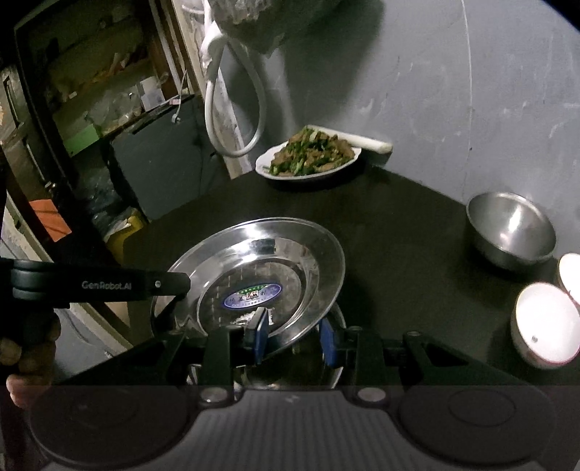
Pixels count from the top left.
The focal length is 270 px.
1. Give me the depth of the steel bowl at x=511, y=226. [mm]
Looks like 253 mm.
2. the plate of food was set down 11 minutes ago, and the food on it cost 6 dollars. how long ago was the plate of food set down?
11 minutes ago
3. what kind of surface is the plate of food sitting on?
a dark tabletop
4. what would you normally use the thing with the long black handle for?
it's a pan, normally used for cooking food.
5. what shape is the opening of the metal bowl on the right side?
it's round.
